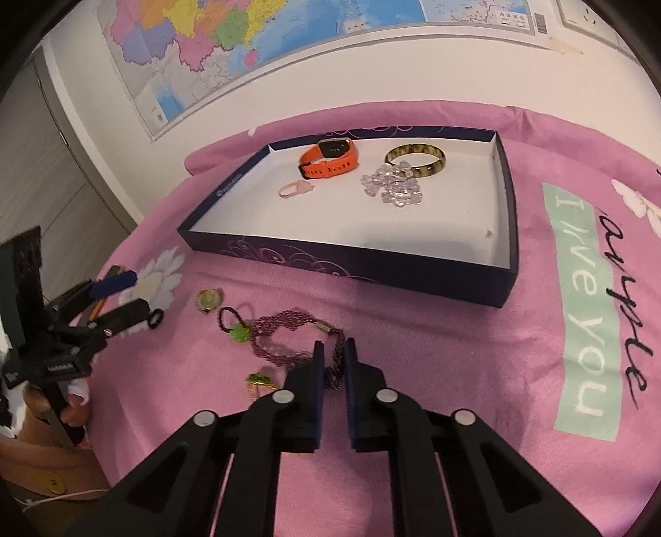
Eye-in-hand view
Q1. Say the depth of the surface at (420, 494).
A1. 4.0 centimeters

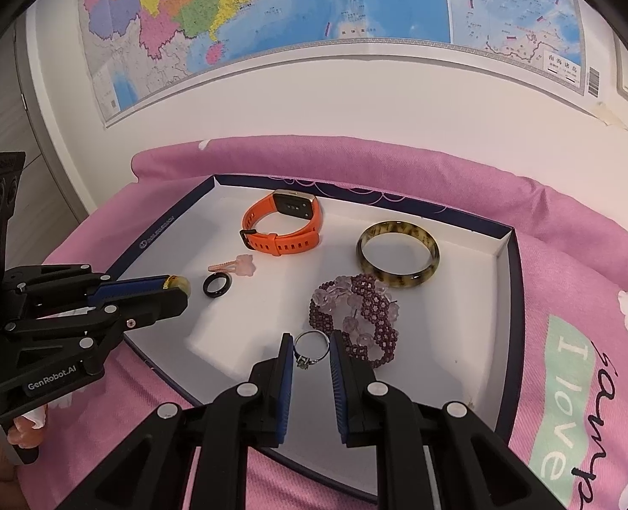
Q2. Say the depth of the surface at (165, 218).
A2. 22.7 centimeters

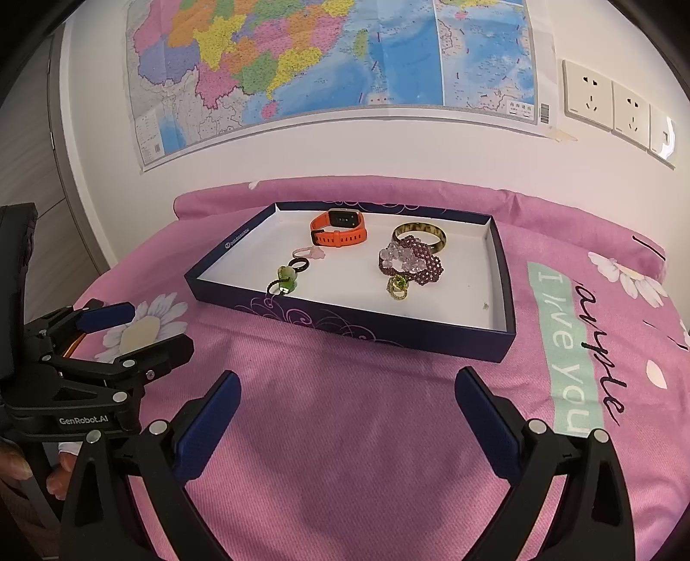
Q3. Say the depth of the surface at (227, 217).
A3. 40.7 centimeters

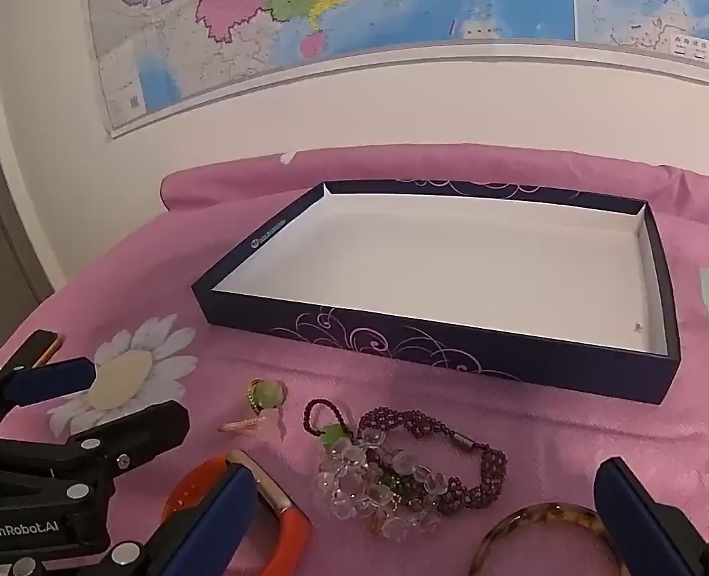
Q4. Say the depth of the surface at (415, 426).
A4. 18.0 centimeters

